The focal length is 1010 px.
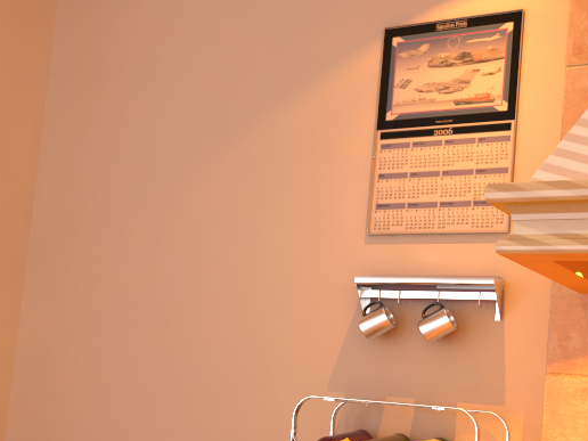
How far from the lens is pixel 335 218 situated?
9.58 ft

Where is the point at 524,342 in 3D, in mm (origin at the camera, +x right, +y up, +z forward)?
(586, -309, 2540)

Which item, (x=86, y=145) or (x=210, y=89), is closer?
(x=210, y=89)

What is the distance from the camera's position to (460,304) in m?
2.65

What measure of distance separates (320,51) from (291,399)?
3.40ft

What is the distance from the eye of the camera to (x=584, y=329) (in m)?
2.32

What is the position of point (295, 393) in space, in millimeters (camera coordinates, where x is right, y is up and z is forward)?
(5, -497, 2869)

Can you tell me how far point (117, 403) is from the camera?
3.22 metres

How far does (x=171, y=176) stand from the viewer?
329 cm

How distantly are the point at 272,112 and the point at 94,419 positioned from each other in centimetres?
115

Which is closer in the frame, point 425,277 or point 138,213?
point 425,277

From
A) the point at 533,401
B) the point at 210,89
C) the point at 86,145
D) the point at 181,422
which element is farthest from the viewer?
the point at 86,145

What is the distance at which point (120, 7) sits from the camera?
3.56 metres

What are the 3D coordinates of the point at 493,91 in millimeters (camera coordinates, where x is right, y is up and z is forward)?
(535, 343, 2730)

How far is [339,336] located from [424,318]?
12.2 inches

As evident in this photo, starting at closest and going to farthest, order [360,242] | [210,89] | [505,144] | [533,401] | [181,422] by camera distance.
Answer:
1. [533,401]
2. [505,144]
3. [360,242]
4. [181,422]
5. [210,89]

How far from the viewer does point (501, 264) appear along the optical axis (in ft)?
8.58

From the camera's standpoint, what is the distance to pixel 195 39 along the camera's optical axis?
11.0 ft

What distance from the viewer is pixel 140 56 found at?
11.4 feet

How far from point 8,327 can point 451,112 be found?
67.6 inches

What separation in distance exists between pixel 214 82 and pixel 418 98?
74 cm

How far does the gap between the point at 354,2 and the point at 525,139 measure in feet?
2.34

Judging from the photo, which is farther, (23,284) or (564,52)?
(23,284)
